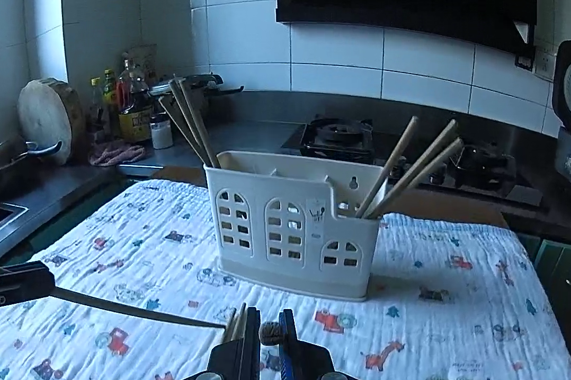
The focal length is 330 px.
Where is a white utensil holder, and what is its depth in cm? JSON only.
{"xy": [285, 226], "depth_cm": 34.6}
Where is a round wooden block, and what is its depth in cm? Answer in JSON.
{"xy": [49, 107], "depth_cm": 77.5}
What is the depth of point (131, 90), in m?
0.933
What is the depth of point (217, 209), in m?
0.376
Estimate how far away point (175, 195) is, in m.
0.634
